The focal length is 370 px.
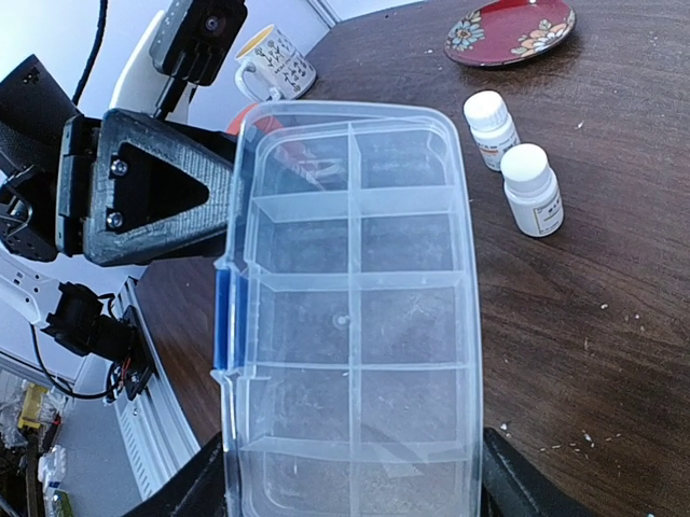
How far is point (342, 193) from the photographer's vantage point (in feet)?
0.32

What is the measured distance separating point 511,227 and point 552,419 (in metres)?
0.13

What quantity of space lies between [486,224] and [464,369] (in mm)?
193

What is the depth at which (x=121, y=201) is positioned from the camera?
0.12 metres

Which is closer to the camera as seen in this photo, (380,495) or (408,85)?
(380,495)

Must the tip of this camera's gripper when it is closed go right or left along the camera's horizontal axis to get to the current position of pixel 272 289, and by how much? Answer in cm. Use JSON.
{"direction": "left", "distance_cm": 2.1}

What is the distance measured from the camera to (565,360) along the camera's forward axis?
6.94 inches

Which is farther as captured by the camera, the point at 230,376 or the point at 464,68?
the point at 464,68

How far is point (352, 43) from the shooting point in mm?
577

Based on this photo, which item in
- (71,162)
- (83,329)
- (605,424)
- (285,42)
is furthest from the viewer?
(285,42)

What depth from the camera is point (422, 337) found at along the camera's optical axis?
0.08 metres

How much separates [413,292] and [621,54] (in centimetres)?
34.6

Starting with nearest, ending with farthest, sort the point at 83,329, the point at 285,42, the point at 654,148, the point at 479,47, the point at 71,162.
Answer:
the point at 71,162 < the point at 654,148 < the point at 479,47 < the point at 83,329 < the point at 285,42

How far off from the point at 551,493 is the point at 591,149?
25.4 cm

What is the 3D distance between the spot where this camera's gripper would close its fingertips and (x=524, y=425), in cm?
13.0

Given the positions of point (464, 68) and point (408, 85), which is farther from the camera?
point (408, 85)

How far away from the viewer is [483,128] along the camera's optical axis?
9.24 inches

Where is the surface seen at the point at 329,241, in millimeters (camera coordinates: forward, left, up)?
(93, 5, 4)

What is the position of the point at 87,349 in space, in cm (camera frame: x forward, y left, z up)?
(40.6, 36.4, -13.0)

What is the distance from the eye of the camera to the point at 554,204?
195 mm

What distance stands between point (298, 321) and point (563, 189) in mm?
223

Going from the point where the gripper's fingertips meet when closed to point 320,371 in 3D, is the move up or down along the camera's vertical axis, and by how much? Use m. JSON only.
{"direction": "up", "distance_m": 0.027}

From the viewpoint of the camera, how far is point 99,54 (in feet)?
1.58

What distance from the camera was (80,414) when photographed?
0.52 m

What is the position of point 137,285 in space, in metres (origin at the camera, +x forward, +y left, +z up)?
(0.601, 0.396, -0.056)

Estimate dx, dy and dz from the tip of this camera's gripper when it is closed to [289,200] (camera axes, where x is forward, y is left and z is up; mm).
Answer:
(2, 18, 69)

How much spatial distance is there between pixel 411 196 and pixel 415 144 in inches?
0.64
